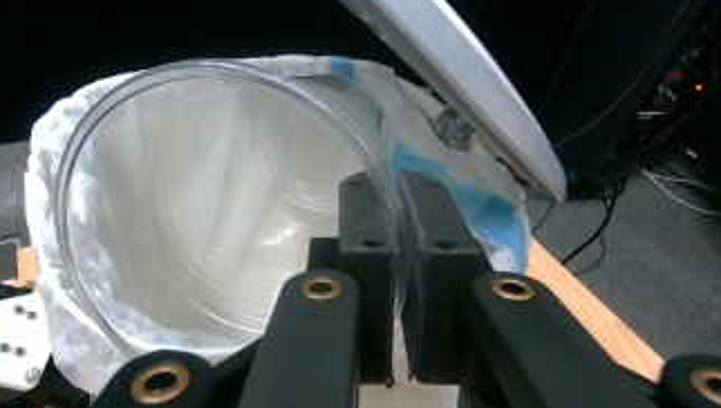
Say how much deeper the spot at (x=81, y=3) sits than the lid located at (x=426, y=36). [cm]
Roughly 94.4cm
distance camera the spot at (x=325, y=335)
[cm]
Roughly 6.3cm
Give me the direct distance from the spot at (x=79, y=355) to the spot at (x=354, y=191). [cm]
Roughly 12.4cm
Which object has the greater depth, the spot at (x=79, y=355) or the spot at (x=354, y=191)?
The spot at (x=79, y=355)
